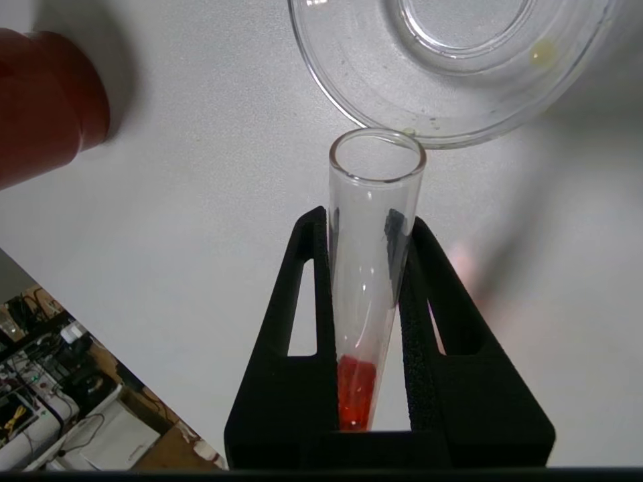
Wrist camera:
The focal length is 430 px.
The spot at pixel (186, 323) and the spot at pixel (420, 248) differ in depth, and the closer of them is the spot at pixel (420, 248).
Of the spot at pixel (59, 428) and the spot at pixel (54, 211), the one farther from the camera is the spot at pixel (59, 428).
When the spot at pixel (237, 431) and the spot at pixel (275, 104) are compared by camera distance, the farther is the spot at pixel (275, 104).
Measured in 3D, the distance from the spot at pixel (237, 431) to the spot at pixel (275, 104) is 16.9 centimetres.
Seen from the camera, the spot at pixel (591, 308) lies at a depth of 17.8 centimetres.
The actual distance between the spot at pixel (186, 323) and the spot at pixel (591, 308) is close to 28.1 centimetres.
